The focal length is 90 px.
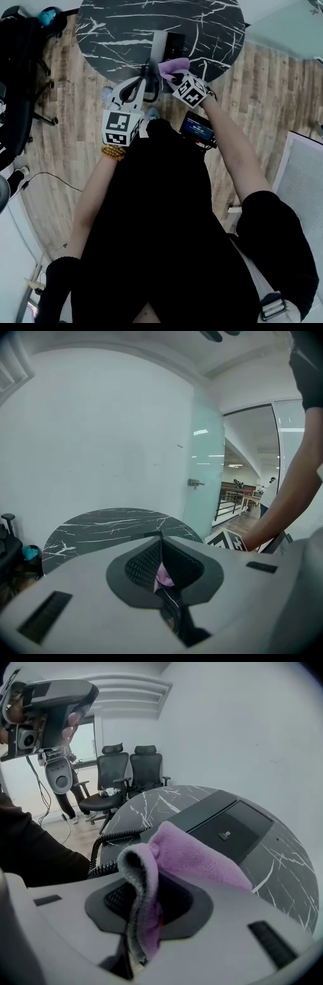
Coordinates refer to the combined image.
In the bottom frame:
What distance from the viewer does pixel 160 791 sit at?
0.452 meters

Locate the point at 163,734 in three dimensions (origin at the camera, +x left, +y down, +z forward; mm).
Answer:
(-72, -1356, 1147)

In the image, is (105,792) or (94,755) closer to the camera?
(105,792)

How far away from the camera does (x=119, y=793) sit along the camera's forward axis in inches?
45.30

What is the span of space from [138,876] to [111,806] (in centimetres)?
99.8

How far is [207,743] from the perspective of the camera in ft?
2.192

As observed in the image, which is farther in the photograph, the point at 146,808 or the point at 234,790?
the point at 234,790

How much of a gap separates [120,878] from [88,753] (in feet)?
7.039

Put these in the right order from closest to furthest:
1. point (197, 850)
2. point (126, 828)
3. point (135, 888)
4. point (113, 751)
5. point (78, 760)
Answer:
1. point (135, 888)
2. point (197, 850)
3. point (126, 828)
4. point (113, 751)
5. point (78, 760)

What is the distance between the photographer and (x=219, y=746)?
58.4 centimetres

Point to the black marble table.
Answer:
[286,869]

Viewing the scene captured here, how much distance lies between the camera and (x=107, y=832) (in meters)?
0.198

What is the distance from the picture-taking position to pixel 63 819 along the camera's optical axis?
127.1 cm

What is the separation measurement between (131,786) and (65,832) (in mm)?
1261

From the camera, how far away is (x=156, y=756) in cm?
131.3

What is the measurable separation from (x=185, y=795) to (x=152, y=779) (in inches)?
46.24

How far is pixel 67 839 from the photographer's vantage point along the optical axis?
3.125 feet

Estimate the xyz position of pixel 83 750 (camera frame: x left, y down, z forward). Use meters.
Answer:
(1.363, -1.332, 1.114)
